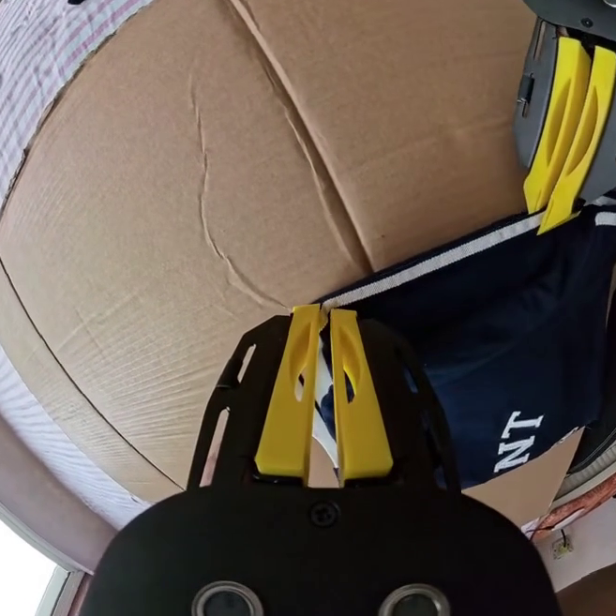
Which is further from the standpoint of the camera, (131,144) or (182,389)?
(182,389)

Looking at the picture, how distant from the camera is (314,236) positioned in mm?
223

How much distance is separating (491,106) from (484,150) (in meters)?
0.044

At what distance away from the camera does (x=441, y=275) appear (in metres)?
0.200

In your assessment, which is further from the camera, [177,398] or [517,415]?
[177,398]

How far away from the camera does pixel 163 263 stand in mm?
252

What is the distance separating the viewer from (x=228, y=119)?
0.185m

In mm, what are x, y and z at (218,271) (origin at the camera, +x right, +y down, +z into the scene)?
(-87, -36, 249)

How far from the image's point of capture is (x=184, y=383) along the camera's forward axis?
0.327 meters

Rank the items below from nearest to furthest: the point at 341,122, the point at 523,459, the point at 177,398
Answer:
the point at 341,122 → the point at 523,459 → the point at 177,398

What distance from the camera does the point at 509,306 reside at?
7.12 inches

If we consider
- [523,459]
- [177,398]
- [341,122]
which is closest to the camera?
[341,122]

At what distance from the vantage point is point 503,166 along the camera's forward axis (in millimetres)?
173

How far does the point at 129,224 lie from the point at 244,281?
0.144m

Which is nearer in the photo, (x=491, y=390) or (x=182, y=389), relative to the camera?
(x=491, y=390)

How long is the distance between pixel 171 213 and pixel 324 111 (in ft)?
0.550

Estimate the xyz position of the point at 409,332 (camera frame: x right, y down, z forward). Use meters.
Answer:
(0.089, 0.021, 0.219)

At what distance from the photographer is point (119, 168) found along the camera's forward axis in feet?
0.687

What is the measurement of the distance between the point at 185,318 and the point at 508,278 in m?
0.324

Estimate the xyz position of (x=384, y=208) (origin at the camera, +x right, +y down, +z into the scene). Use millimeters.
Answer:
(64, -83, 206)

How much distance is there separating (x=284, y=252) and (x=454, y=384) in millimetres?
200

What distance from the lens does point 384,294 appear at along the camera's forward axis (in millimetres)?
217

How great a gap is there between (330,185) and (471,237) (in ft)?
0.417
